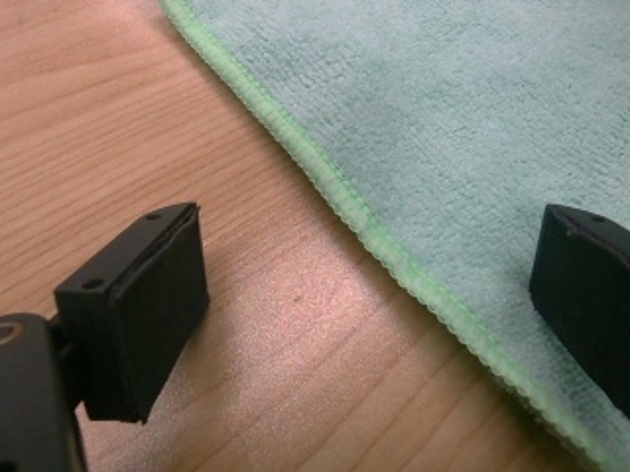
1. What's the depth to the spot at (406, 321)?
The depth is 99 millimeters.
2. What's the camera's distance to the spot at (233, 52)?
Close to 123 millimeters.
3. depth of the spot at (396, 415)
Approximately 90 millimeters.
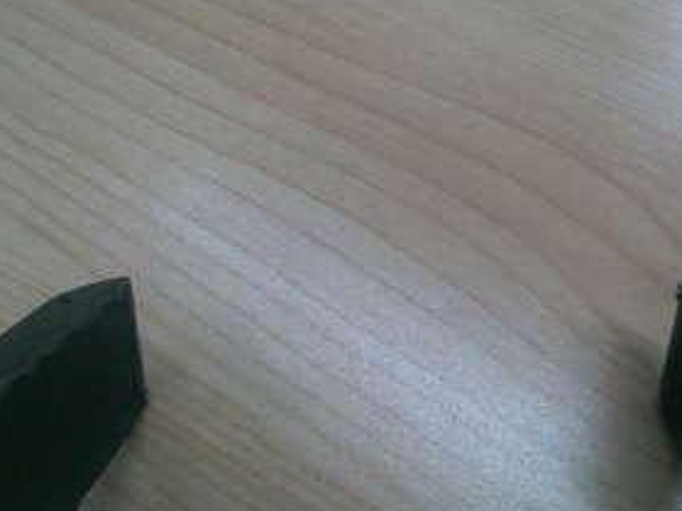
4. What's the depth to the spot at (609, 216)?
The depth is 112 millimeters.
5. What's the camera's distance to the spot at (526, 287)?
Close to 105 millimeters.
6. depth of the spot at (201, 377)
Approximately 98 millimeters.
